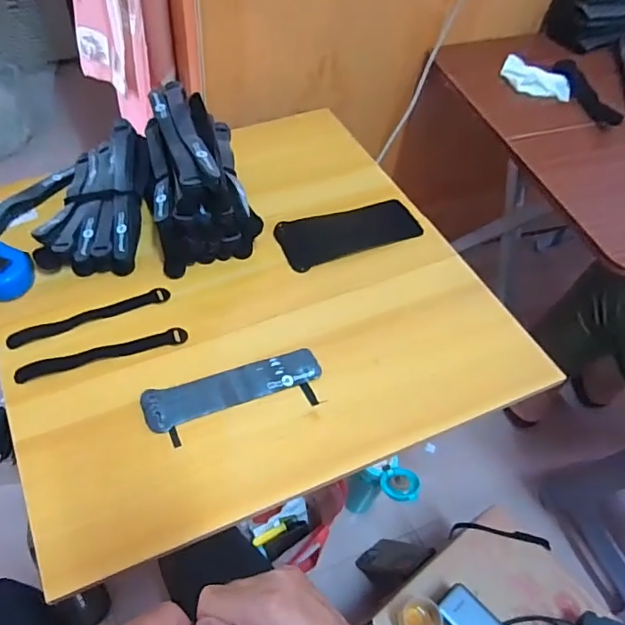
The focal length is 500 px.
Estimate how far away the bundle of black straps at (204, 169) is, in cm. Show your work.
Edges: (167, 82), (219, 261)
Physical size ≈ 24.2 cm
Size in pixels = √((219 - 167)² + (261 - 82)²) = 186 px
Depth = focal length · physical size / size in pixels = 500 · 24.2 / 186 = 65.1 cm
